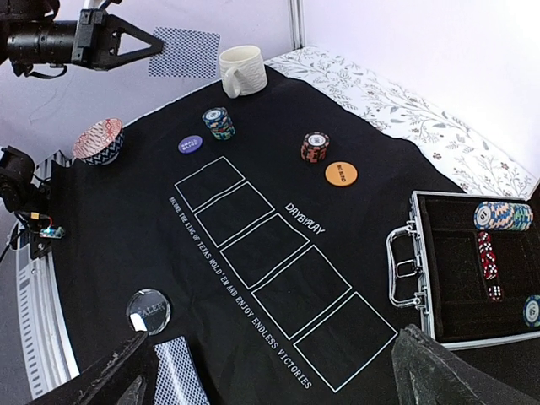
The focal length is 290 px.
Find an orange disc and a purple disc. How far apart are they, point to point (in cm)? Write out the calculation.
Orange disc: at (342, 173), depth ≈ 42.3 cm
Purple disc: at (190, 143), depth ≈ 50.7 cm
Offset across the image ≈ 26.3 cm
Depth offset = 50.7 - 42.3 = 8.4 cm
Total distance = sqrt(offset across the image^2 + depth offset^2) = sqrt(26.3^2 + 8.4^2) = 27.6 cm
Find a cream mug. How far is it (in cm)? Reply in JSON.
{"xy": [245, 78], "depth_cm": 55.7}
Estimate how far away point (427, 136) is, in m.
0.462
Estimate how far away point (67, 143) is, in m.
0.583
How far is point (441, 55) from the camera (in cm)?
44.1
